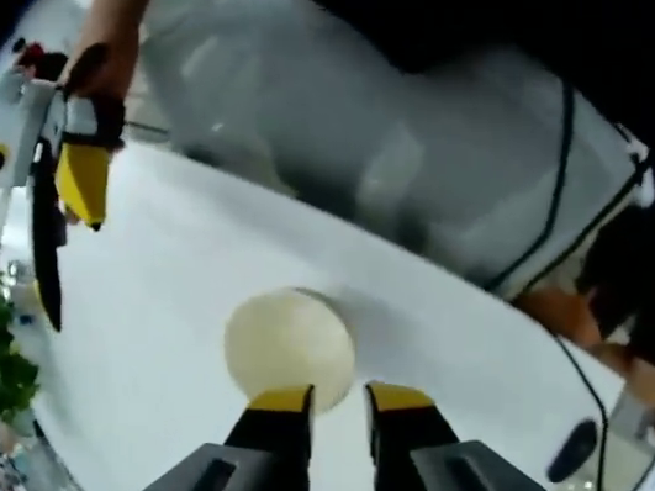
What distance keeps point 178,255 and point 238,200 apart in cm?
9.6

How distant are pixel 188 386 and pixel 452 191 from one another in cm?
33.5

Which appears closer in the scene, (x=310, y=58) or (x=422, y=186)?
(x=310, y=58)

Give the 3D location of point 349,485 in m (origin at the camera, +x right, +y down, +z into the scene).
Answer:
(0.023, 0.261, 0.198)

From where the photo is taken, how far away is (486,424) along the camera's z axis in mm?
188

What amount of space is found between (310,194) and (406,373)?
200mm

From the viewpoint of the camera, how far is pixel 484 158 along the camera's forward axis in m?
0.147

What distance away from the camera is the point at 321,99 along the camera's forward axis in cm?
17.6

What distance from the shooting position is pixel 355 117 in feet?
0.582

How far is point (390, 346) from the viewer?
218 mm

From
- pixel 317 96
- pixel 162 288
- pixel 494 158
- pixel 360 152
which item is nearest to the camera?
pixel 494 158

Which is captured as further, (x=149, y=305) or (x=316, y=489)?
(x=149, y=305)

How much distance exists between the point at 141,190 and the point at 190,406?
0.288 meters

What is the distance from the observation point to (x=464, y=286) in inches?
8.46

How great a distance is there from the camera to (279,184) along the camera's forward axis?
0.906ft

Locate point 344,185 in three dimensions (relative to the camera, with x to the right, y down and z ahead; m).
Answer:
(0.016, -0.055, 0.238)

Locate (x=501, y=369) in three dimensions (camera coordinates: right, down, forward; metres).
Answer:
(0.172, 0.118, 0.196)

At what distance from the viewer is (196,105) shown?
0.226 m

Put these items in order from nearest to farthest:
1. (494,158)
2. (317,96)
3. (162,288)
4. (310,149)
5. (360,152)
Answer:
(494,158)
(317,96)
(360,152)
(310,149)
(162,288)

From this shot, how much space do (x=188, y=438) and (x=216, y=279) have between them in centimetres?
22.0

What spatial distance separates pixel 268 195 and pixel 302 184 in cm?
3.7

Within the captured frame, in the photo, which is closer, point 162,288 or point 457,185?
point 457,185

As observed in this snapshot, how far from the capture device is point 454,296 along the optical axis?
0.215m
